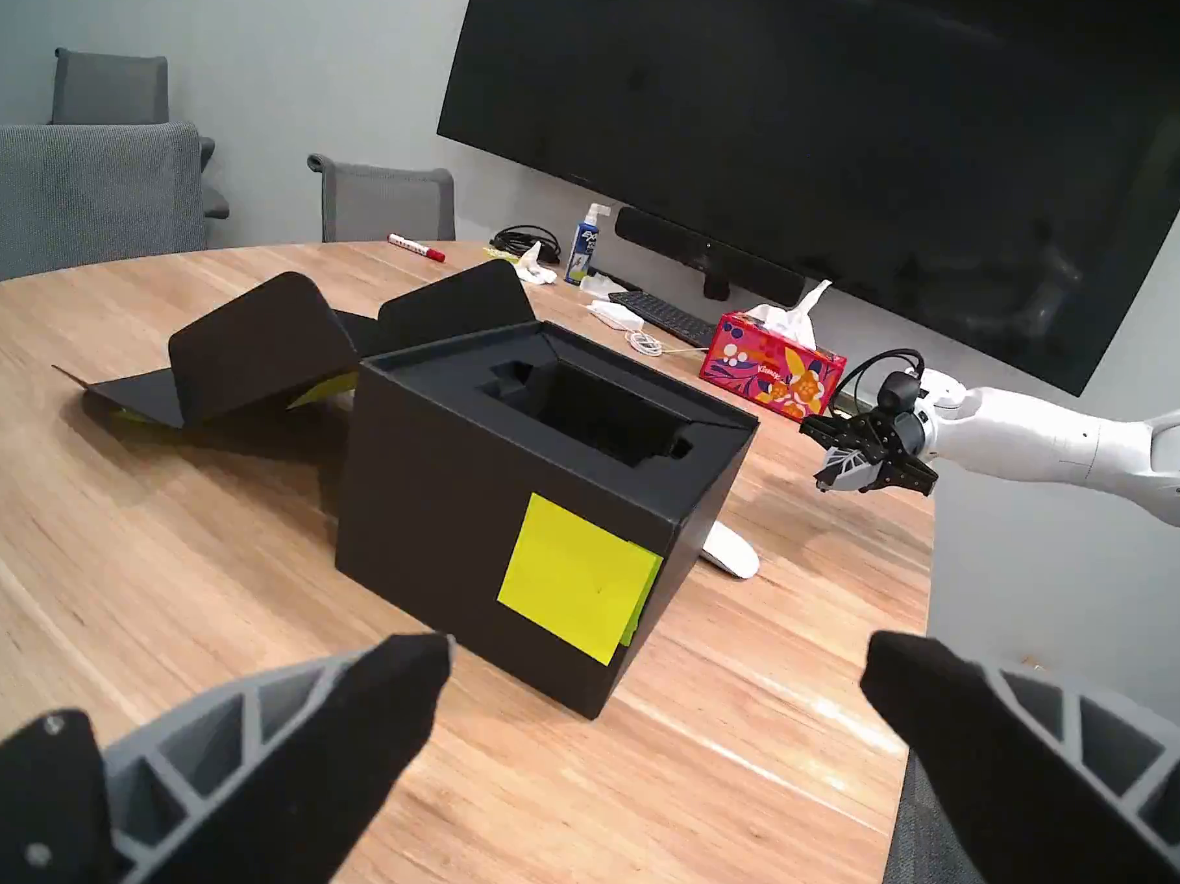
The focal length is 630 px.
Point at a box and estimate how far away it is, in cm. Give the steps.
Position in the image: (794, 379)
Edge pixels: (712, 342), (833, 394)
Size in the image = sqrt((833 - 712)^2 + (394 - 342)^2) = 132 px
True size ≈ 22.7 cm
Distance = focal length * true size / size in the image = 630 * 22.7 / 132 = 108.3 cm
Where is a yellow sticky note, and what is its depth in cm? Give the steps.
Position in the image: (574, 580)
Edge pixels: (514, 550), (639, 614)
Size in the image = sqrt((639 - 514)^2 + (614 - 550)^2) = 140 px
True size ≈ 8.0 cm
Distance = focal length * true size / size in the image = 630 * 8.0 / 140 = 36.0 cm
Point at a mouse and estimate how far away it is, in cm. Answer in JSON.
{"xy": [730, 552], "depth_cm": 59.5}
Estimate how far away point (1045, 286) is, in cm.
119.5
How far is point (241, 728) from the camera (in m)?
0.07
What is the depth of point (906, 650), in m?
0.10
